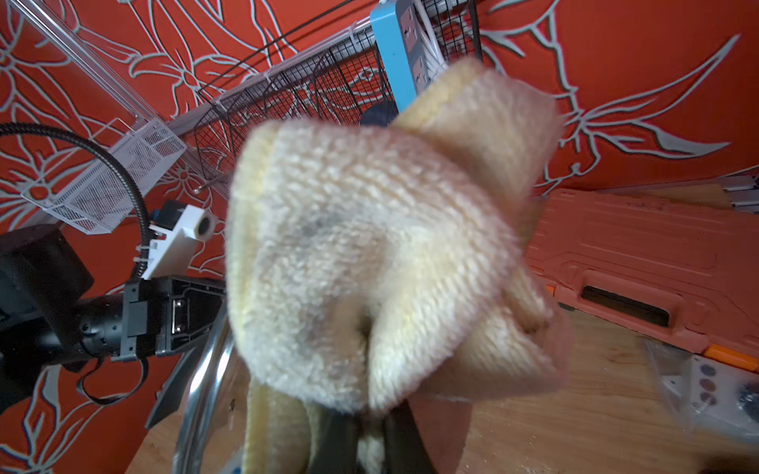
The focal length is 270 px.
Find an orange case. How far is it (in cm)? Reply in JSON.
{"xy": [673, 255], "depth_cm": 35.1}
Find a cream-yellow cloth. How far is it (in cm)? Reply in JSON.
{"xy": [446, 330], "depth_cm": 6.2}
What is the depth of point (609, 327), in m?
0.384
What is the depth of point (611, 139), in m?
0.446
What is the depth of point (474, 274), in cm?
5.6
